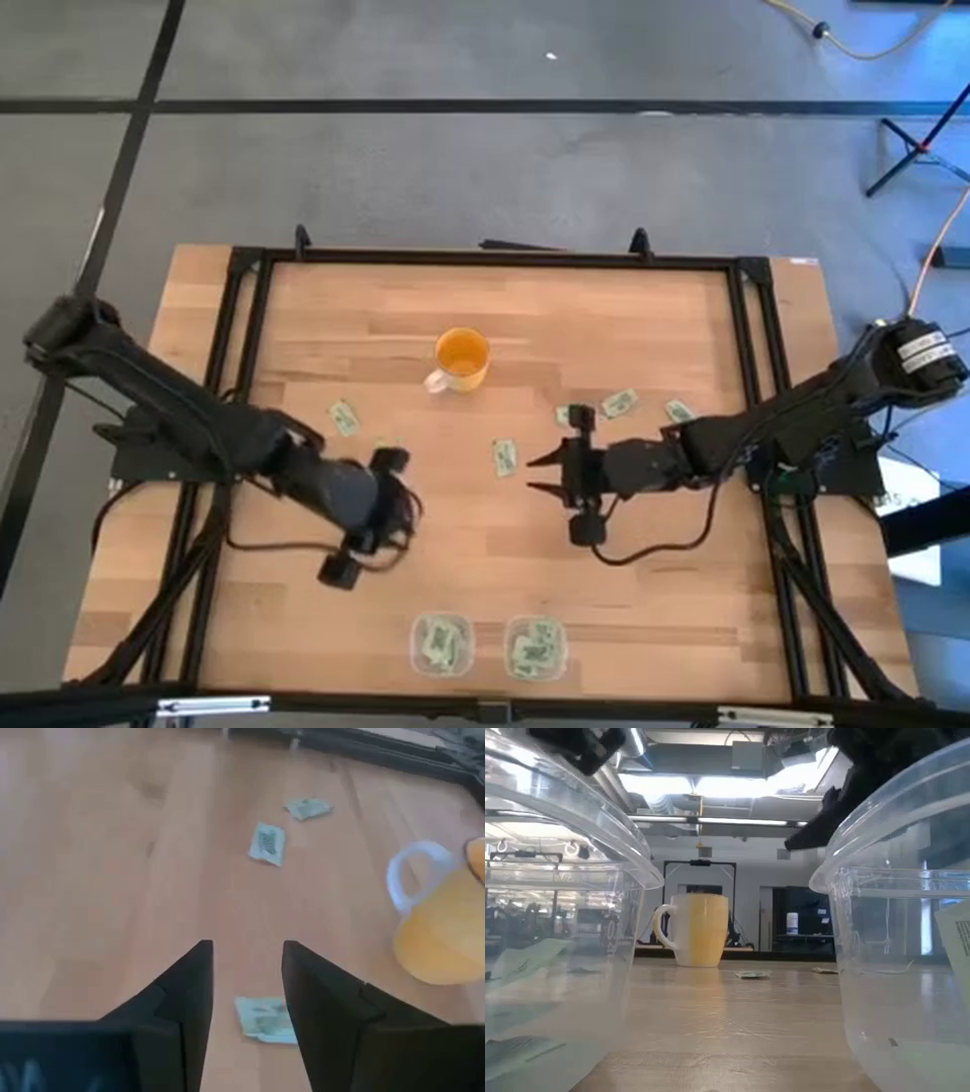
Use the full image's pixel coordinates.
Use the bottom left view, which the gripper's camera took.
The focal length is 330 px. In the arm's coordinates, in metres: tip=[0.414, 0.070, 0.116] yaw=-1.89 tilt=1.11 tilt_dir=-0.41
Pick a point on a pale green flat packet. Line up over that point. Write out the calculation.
Pale green flat packet: at (267, 1019)
Going straight down, the gripper lands at: (198, 1071)
Offset right in the image ≈ 0.045 m
Offset up in the image ≈ 0.036 m
Image right, in the arm's axes = (cos(yaw), sin(yaw)) = (cos(-1.89), sin(-1.89)) = (-0.314, -0.949)
Image up, in the arm's axes = (-sin(yaw), cos(yaw)) = (0.949, -0.314)
Move = offset right × image right + offset up × image up = 0.045 × (-0.314, -0.949) + 0.036 × (0.949, -0.314) = (0.020, -0.054) m
Target = tip + move = (0.414, 0.070) + (0.020, -0.054) = (0.434, 0.016) m
Length of the move = √(0.020² + (-0.054)²) = 0.058 m
Lined up before the move (within 0.02 m)? 0.058 ≥ 0.02, so no
